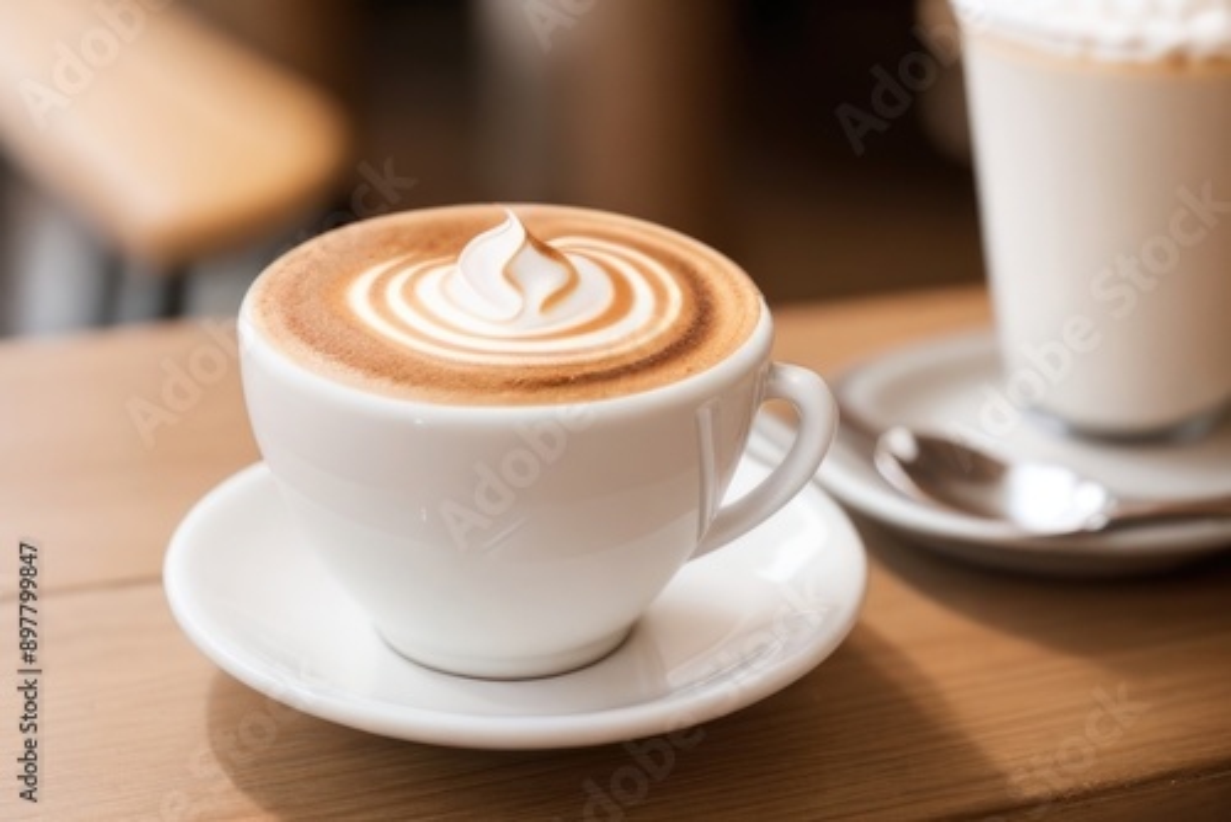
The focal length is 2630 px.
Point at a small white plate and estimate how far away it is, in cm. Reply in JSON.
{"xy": [601, 702], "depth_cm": 52.5}
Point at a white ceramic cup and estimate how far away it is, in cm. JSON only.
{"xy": [520, 498], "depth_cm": 49.4}
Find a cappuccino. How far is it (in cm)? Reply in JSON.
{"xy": [505, 303], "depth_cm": 51.7}
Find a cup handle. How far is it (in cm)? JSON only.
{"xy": [793, 461], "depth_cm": 54.0}
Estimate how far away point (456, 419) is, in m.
0.484
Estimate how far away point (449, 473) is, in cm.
49.0
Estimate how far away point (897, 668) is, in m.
0.574
